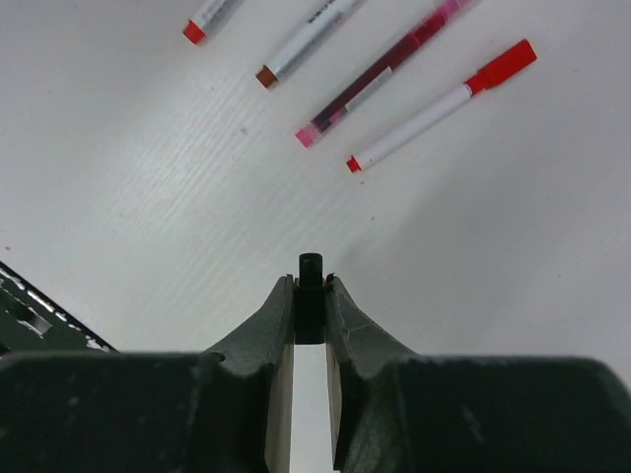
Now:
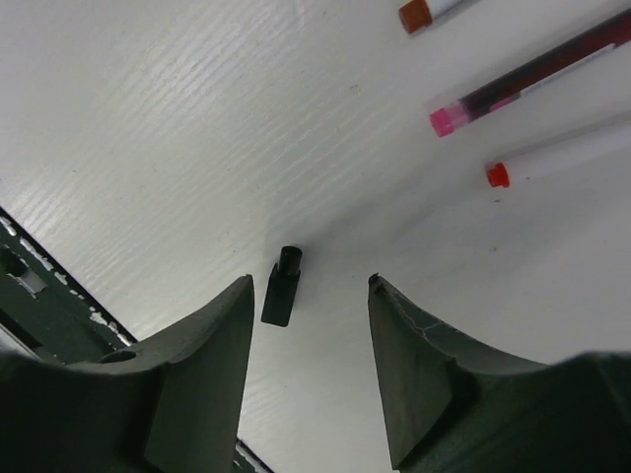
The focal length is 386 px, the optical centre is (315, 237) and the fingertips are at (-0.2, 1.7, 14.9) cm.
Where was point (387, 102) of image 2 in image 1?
[267, 134]
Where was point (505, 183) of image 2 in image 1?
[359, 168]
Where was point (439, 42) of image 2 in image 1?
[288, 90]
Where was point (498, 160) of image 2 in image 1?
[351, 154]
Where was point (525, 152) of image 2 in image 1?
[367, 145]
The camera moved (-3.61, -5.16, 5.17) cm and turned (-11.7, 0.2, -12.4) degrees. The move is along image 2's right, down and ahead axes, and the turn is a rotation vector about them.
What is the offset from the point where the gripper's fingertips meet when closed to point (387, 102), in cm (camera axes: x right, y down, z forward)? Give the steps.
Same point in image 1: (267, 134)
Lens distortion: small
Without the rotation = (267, 134) rotated by (11.7, -0.2, 12.4) degrees = (296, 35)
Disparity in x = 296 − 387 = -91 px
Pixels from centre = 296 − 315 = -19 px
Depth = (focal length × move right − pixels from centre × move ahead) / disparity = (386 × (-3.61) − (-19) × 5.17) / (-91) = (-1393.46 − (-98.23)) / (-91) = -1295.23 / (-91) = 14.2 cm
Right of the camera = (x − centre x) × depth / focal length = (387 − 315) × 14.2 / 386 = 2.6 cm
Down from the camera = (y − centre y) × depth / focal length = (102 − 237) × 14.2 / 386 = -5.0 cm
From the fingertips = (right, down, depth) − fingertips = (2.6, -5.0, 14.2) − (-0.2, 1.7, 14.9) = (2.8, -6.7, -0.7) cm
Between the fingers? no
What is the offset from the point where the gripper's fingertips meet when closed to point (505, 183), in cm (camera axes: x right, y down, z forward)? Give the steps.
Same point in image 1: (359, 168)
Lens distortion: small
Without the rotation = (359, 168) rotated by (11.7, -0.2, 12.4) degrees = (384, 95)
Disparity in x = 384 − 505 = -121 px
Pixels from centre = 384 − 315 = 69 px
Depth = (focal length × move right − pixels from centre × move ahead) / disparity = (386 × (-3.61) − 69 × 5.17) / (-121) = (-1393.46 − 356.73) / (-121) = -1750.19 / (-121) = 14.5 cm
Right of the camera = (x − centre x) × depth / focal length = (505 − 315) × 14.5 / 386 = 7.1 cm
Down from the camera = (y − centre y) × depth / focal length = (183 − 237) × 14.5 / 386 = -2.0 cm
From the fingertips = (right, down, depth) − fingertips = (7.1, -2.0, 14.5) − (-0.2, 1.7, 14.9) = (7.3, -3.7, -0.4) cm
Between the fingers? no
